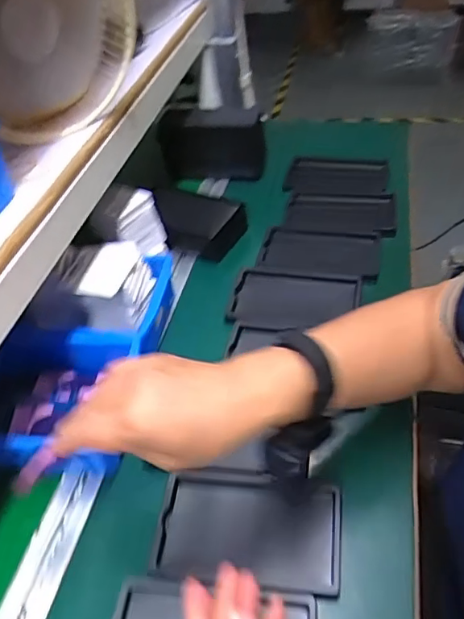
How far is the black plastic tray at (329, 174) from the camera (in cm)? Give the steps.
Edge pixels: (286, 174), (388, 179)
Real span ~ 16.9 cm
Span in the image = sqrt((388 - 286)**2 + (179 - 174)**2) = 102 px
Focal length ~ 510 px
Distance from the camera = focal length * real span / span in the image = 510 * 16.9 / 102 = 84.5 cm
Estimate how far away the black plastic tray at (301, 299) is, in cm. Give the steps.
Edge pixels: (233, 293), (358, 306)
Real span ~ 15.9 cm
Span in the image = sqrt((358 - 233)**2 + (306 - 293)**2) = 126 px
Distance from the camera = focal length * real span / span in the image = 510 * 15.9 / 126 = 64.4 cm
